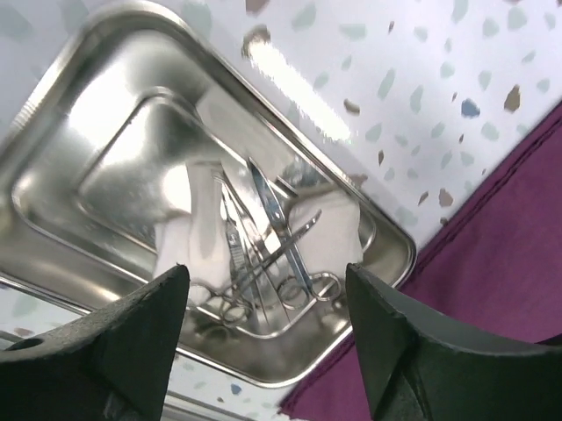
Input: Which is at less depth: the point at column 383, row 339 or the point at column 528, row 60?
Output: the point at column 383, row 339
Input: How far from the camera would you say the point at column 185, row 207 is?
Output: 0.23 metres
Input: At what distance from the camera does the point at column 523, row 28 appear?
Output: 0.23 metres
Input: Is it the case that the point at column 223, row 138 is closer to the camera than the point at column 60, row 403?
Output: nope
